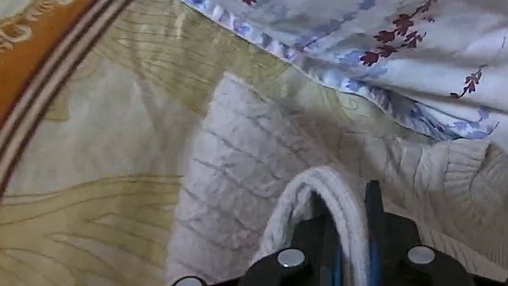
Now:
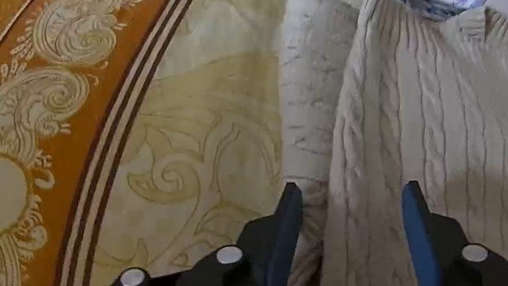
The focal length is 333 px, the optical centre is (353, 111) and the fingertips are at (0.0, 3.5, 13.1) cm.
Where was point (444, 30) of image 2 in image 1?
[427, 155]
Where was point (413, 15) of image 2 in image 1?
[393, 127]
